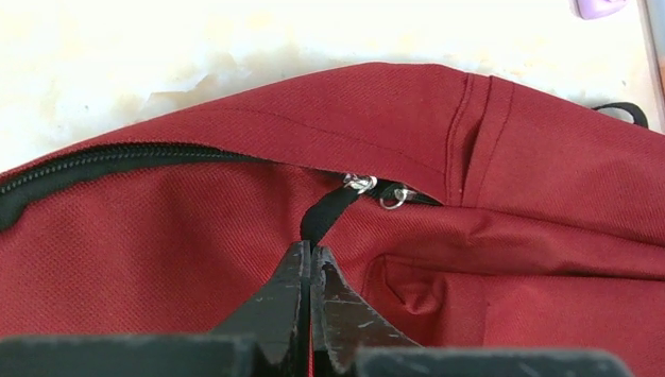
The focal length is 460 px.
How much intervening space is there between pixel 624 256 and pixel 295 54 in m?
0.176

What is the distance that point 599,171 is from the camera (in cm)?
20.9

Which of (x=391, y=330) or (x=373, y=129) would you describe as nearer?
(x=391, y=330)

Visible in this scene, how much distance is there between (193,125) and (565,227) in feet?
0.547

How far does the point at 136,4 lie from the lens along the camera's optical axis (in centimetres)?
19.3

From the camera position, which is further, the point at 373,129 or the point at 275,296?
the point at 373,129

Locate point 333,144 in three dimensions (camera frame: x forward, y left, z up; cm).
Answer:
(17.3, 0.0, 1.6)

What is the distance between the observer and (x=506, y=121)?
201mm

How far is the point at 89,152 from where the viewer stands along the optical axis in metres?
0.151

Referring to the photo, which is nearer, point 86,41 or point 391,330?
point 391,330

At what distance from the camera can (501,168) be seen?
20.2cm

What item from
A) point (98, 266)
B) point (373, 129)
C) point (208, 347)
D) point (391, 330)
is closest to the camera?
point (208, 347)

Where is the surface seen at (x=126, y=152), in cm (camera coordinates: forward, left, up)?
(15.5, 7.1, 1.2)

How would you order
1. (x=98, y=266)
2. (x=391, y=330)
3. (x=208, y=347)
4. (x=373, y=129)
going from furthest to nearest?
1. (x=373, y=129)
2. (x=98, y=266)
3. (x=391, y=330)
4. (x=208, y=347)

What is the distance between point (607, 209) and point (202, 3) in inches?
8.00

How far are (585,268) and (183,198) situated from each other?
0.180m

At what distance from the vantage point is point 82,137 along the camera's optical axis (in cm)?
18.9

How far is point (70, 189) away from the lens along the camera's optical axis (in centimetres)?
15.7

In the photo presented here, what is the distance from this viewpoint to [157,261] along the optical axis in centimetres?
16.6

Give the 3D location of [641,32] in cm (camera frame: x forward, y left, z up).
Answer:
(25.4, -16.5, 8.4)

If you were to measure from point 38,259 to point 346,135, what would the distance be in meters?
0.119

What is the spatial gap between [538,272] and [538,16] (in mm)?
129

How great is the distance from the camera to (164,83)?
19.7 cm
